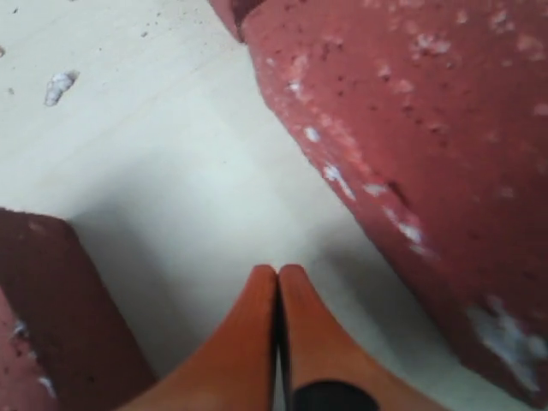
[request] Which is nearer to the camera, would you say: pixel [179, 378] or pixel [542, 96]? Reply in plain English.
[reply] The nearer one is pixel [179, 378].
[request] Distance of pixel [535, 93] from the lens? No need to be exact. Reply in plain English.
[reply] Looks like 10 cm.
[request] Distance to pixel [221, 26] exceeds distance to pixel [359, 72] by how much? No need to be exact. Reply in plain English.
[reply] My estimate is 6 cm.
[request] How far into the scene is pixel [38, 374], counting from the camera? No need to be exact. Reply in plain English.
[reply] Close to 9 cm.
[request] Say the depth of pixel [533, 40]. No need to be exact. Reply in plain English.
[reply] I'd say 10 cm.
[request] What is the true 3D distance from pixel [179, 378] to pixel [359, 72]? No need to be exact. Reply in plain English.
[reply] Straight line: 8 cm.
